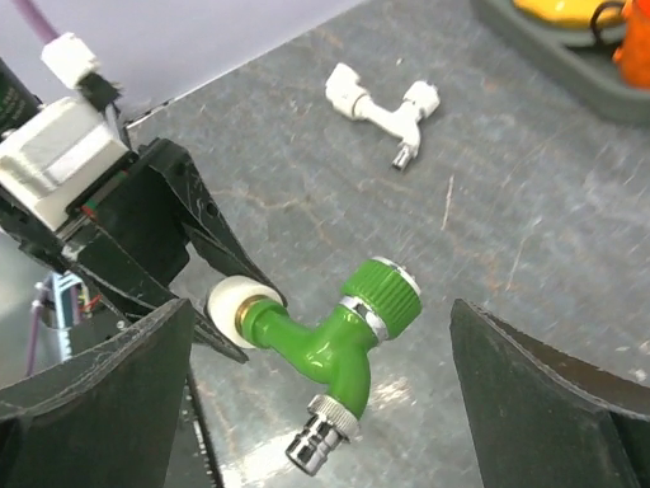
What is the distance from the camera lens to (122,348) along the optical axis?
0.105 m

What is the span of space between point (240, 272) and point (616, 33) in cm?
49.9

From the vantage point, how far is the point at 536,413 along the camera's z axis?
0.292ft

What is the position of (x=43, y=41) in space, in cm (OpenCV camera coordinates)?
(-37.8, -27.3, 66.3)

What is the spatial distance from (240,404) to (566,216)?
35.8cm

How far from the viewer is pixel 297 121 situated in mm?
636

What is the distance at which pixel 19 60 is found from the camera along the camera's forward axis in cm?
66.9

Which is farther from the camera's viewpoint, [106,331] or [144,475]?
[106,331]

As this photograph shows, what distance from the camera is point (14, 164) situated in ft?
0.698

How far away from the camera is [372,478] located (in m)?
0.404

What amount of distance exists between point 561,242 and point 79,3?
65.5 centimetres

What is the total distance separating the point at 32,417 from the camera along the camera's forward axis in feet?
0.229

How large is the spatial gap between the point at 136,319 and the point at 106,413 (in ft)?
0.765

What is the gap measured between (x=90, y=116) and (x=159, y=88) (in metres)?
0.611

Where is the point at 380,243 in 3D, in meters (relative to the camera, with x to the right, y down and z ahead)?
(0.057, -0.001, 0.513)

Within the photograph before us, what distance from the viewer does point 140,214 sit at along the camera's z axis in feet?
0.933

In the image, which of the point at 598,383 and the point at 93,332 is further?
the point at 93,332

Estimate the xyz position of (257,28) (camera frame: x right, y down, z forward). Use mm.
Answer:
(-106, -336, 772)

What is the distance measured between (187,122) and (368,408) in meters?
0.466

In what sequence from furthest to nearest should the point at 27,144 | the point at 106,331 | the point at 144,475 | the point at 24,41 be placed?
the point at 24,41 > the point at 106,331 > the point at 27,144 > the point at 144,475

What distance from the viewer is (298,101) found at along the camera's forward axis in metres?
0.653

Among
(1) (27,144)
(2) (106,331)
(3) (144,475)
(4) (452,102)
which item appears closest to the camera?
(3) (144,475)

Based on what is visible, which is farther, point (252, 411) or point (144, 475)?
point (252, 411)
